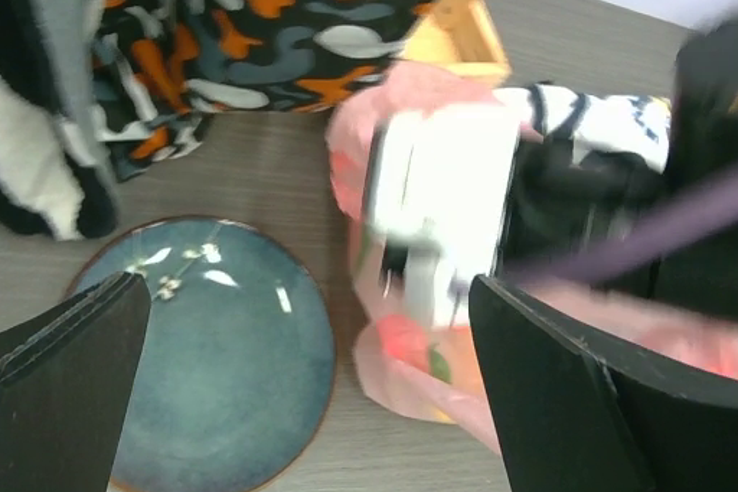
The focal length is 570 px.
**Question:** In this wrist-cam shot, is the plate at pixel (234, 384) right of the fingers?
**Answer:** No.

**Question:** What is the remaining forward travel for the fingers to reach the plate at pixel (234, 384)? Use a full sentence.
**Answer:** The gripper's remaining advance to be level with the plate at pixel (234, 384) is 3.7 in.

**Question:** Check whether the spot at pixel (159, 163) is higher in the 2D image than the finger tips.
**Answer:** Yes.

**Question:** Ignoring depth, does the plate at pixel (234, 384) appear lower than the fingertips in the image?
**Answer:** Yes.

